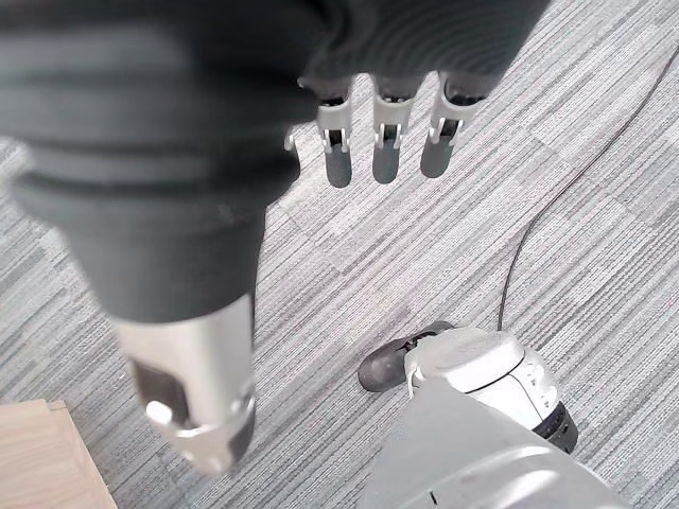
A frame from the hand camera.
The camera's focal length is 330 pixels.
<question>From the camera, how far is the spot at pixel column 656, row 332?
[A] 84 cm [B] 49 cm</question>
<answer>B</answer>
<question>From the camera, how far is the spot at pixel column 23, row 421?
[A] 94 cm [B] 185 cm [C] 48 cm</question>
<answer>C</answer>
<question>From the camera, how far is the spot at pixel column 604, row 440?
[A] 145 cm [B] 28 cm [C] 48 cm [D] 83 cm</question>
<answer>C</answer>
<question>From the camera, how far is the spot at pixel column 364, row 211?
[A] 58 cm [B] 127 cm</question>
<answer>A</answer>
<question>From the camera, how far is the spot at pixel column 459, row 85?
[A] 42 cm [B] 21 cm [C] 11 cm</question>
<answer>C</answer>
<question>From the camera, how far is the spot at pixel column 351, row 469?
[A] 51 cm [B] 101 cm</question>
<answer>A</answer>
<question>Please report the distance between the lens and the spot at pixel column 143, row 348.
[A] 4 cm [B] 7 cm</question>
<answer>B</answer>
<question>What's the spatial distance between the spot at pixel column 459, row 85 and the spot at pixel column 656, row 332?
[A] 61 cm [B] 133 cm</question>
<answer>A</answer>
